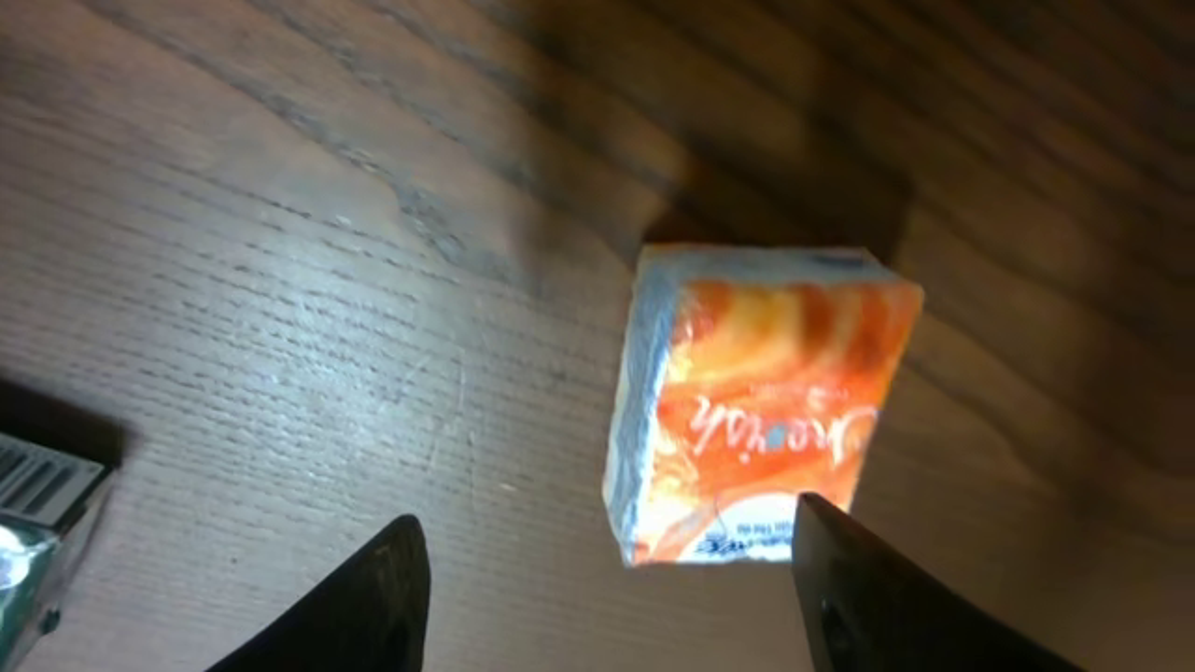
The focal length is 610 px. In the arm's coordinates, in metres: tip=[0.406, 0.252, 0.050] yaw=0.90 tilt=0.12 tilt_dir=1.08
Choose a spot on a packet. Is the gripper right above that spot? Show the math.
Packet: pixel (770, 329)
Going straight down, the gripper lands at: (564, 382)
Error right in the picture: about 0.034 m
Error up in the picture: about 0.027 m
Picture right, in the arm's axes = (cos(yaw), sin(yaw)) = (cos(0.90), sin(0.90)) = (0.622, 0.783)
Picture up, in the arm's axes = (-sin(yaw), cos(yaw)) = (-0.783, 0.622)
Move = error right * picture right + error up * picture up = 0.034 * (0.622, 0.783) + 0.027 * (-0.783, 0.622) = (0.000, 0.043) m
New position = tip + move = (0.406, 0.252) + (0.000, 0.043) = (0.406, 0.295) m
Distance to move = sqrt(0.000^2 + 0.043^2) = 0.043 m
Lined up (within 0.02 m)? 0.043 >= 0.02, so no
